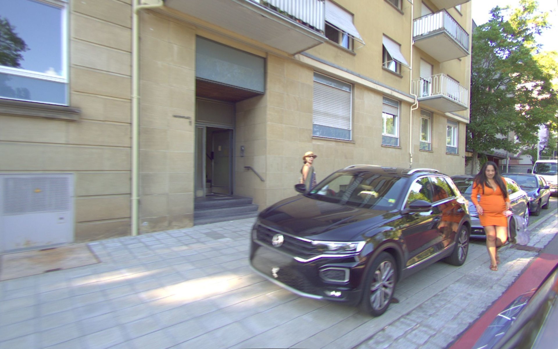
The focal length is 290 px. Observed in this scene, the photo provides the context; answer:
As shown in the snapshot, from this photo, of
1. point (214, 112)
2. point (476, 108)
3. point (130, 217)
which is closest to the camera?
point (130, 217)

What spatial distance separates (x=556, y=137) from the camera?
45.6 meters

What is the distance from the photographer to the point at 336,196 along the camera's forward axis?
12.9 ft

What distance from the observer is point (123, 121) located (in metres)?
5.67

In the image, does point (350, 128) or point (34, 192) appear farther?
point (350, 128)

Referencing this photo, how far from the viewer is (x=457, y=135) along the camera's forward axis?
19.2 metres

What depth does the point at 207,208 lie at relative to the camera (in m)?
7.40

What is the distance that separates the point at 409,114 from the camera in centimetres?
1394

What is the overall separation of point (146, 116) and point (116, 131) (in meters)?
0.65

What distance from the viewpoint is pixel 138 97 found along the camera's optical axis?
5.86 meters

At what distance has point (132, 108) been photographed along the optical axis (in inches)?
227

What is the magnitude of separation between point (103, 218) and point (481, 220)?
6851 mm

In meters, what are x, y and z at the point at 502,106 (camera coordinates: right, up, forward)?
(17.60, 4.81, 22.31)

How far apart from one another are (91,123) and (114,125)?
0.39 m

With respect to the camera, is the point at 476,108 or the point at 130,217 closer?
the point at 130,217

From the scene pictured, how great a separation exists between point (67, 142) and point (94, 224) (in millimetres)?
1495

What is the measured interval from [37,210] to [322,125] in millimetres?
7860

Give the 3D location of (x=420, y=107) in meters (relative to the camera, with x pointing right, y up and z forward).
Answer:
(7.46, 3.17, 14.84)

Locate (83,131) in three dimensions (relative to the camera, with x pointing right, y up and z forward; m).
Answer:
(-3.47, 0.69, 5.22)

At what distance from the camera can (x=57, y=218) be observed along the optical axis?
16.6 ft

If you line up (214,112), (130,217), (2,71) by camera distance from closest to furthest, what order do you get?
1. (2,71)
2. (130,217)
3. (214,112)

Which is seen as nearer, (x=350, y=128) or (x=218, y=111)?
(x=218, y=111)

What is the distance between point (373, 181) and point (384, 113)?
29.9 feet
